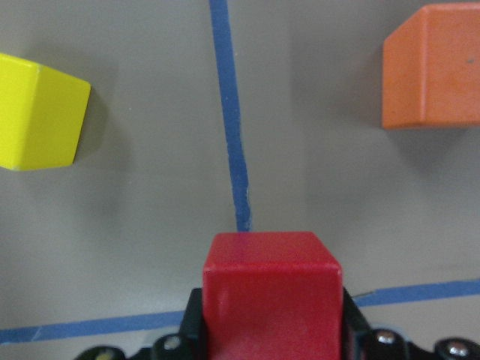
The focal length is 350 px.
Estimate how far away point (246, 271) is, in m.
0.126
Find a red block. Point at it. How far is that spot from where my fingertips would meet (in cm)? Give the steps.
Where the fingertips would meet: pixel (267, 305), depth ≈ 16.0 cm
Red block: pixel (274, 292), depth ≈ 12.6 cm
Forward = object depth - fingertip depth = 12.6 - 16.0 = -3.4 cm
Right of the fingertips ≈ 0.0 cm
Down from the fingertips ≈ -1.7 cm
Distance = sqrt(forward^2 + right^2 + down^2) = sqrt((-3.4)^2 + 0.0^2 + (-1.7)^2) = 3.8 cm
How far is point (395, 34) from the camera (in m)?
0.170
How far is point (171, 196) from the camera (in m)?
0.205
